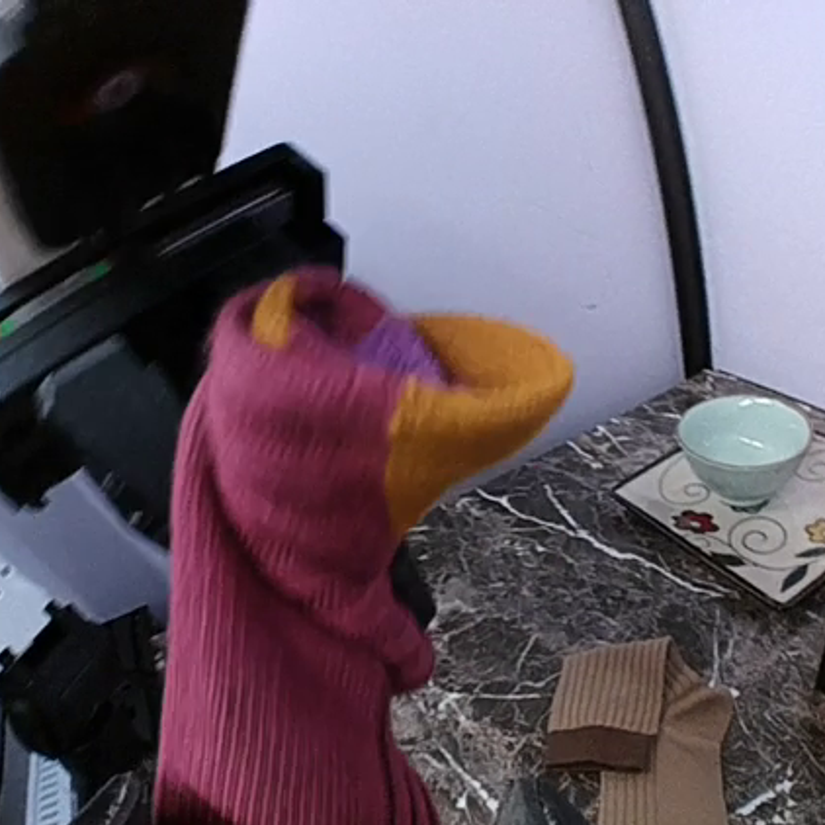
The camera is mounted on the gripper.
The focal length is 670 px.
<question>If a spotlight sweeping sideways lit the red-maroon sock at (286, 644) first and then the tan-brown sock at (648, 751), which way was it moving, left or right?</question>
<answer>right</answer>
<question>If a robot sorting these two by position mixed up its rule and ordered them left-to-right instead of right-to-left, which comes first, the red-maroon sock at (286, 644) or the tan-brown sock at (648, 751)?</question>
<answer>the red-maroon sock</answer>
